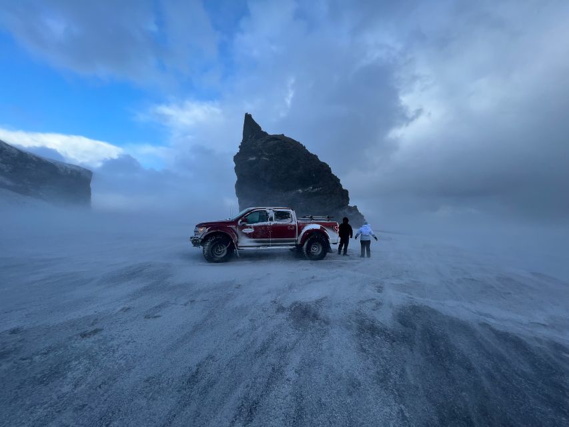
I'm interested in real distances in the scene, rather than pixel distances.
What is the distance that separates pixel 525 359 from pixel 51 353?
6.32 m

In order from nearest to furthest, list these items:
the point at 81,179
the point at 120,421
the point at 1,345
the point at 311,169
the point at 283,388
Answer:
the point at 120,421 → the point at 283,388 → the point at 1,345 → the point at 311,169 → the point at 81,179

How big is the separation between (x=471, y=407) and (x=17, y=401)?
14.6ft

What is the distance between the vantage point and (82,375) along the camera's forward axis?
8.47 ft

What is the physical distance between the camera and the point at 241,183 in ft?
184

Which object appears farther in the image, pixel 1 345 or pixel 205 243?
pixel 205 243

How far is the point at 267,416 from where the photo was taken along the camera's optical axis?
218 centimetres

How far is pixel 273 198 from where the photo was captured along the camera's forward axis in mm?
50438

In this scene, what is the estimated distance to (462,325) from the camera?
4.14m

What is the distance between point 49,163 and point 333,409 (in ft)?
295

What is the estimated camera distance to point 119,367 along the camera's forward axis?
2.70m

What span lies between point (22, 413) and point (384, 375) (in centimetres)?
358

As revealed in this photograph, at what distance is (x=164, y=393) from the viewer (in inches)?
93.9

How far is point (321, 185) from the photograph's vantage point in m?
52.0

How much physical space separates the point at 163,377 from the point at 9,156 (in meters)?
83.3

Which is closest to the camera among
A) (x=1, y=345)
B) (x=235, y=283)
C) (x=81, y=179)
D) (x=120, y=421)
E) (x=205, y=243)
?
(x=120, y=421)

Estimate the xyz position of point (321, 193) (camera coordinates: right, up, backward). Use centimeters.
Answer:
(823, 448, -5147)

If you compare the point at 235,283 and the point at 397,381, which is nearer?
the point at 397,381

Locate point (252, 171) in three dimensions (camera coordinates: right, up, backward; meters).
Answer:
(-7.31, 9.51, -53.28)

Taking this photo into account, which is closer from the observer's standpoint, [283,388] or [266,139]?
[283,388]

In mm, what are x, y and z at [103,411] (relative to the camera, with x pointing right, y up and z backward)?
(-1671, -1821, -2150)

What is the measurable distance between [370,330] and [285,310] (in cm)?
150

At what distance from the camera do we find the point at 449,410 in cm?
233
